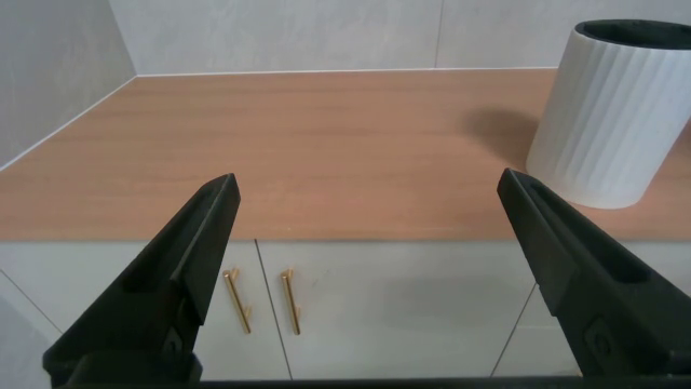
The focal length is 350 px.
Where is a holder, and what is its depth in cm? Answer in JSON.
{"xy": [621, 108], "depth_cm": 37.5}
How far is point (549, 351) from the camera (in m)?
0.65
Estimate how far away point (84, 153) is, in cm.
58.8
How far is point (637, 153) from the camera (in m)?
0.40
